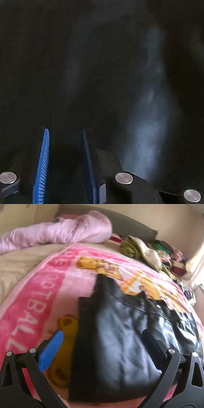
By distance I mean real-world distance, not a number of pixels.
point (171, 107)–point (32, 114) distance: 9.5 centimetres
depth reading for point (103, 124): 14.1 centimetres
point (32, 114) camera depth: 15.3 centimetres
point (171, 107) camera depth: 14.5 centimetres
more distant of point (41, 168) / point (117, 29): point (117, 29)
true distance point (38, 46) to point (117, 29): 6.8 centimetres
